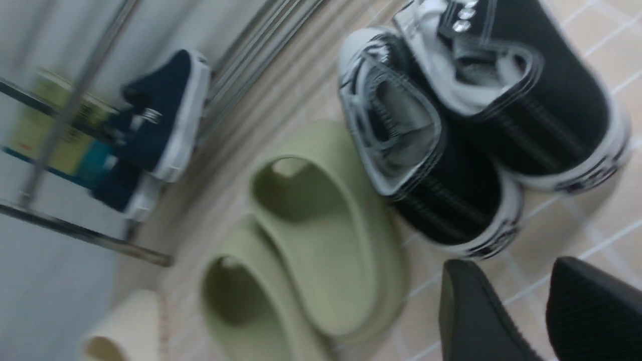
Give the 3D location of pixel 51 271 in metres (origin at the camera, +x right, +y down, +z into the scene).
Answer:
(-0.595, 0.193, 1.007)

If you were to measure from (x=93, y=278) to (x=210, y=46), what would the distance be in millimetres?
611

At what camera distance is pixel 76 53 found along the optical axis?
0.756 meters

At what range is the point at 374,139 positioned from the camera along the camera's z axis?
309 mm

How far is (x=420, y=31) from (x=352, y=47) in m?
0.059

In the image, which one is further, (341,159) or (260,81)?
(260,81)

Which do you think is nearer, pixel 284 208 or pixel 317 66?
pixel 284 208

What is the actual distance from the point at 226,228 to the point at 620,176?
1.634 ft

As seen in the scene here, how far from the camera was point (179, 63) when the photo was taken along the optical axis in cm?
73.5

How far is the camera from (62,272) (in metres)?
1.013

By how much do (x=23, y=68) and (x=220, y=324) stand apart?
61.6 cm

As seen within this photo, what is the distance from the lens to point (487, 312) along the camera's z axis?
3.50 inches

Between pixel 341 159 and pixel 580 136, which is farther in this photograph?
pixel 341 159

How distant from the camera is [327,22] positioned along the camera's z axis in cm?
62.1

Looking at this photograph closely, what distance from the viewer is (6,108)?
761mm

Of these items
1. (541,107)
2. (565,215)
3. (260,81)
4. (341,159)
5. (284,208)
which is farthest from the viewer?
(260,81)

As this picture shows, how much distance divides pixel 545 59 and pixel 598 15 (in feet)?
0.337

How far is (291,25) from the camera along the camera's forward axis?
27.97 inches

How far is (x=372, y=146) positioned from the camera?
30.8 cm

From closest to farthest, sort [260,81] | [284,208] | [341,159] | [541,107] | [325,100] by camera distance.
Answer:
[541,107] < [341,159] < [284,208] < [325,100] < [260,81]

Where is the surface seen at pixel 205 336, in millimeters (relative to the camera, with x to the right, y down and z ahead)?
(-141, 188, 560)

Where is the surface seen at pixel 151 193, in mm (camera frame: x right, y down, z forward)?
(-239, 13, 643)
